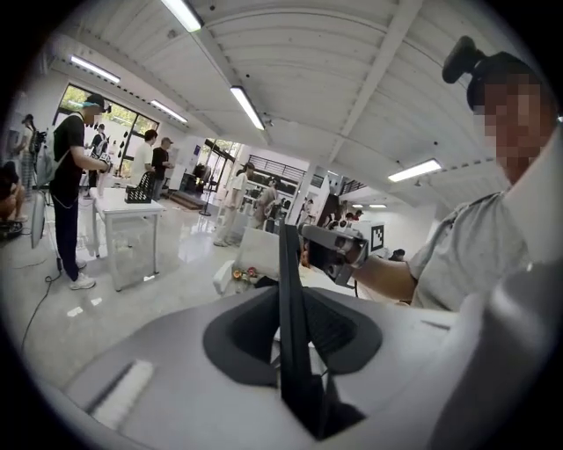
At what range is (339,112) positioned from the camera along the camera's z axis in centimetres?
168.3

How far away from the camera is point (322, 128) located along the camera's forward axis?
229.2cm

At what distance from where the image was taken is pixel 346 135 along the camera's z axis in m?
1.959

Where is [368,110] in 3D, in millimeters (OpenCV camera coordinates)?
(1178, -1590, 1355)

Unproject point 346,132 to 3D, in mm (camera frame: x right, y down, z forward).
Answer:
(1032, -1520, 1872)

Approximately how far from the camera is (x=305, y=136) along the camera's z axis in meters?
2.867

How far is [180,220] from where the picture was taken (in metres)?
2.749

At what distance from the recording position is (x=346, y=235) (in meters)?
0.244

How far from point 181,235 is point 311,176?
3.571m

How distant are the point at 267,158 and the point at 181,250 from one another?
580.0 centimetres

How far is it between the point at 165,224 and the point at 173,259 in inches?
52.14

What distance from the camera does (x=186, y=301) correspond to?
39.00 inches

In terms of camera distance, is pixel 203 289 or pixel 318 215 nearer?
pixel 203 289

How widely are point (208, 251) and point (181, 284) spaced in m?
0.927

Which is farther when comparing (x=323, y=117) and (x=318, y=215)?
(x=318, y=215)

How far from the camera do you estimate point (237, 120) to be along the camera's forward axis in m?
2.916

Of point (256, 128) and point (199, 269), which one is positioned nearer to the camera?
point (199, 269)
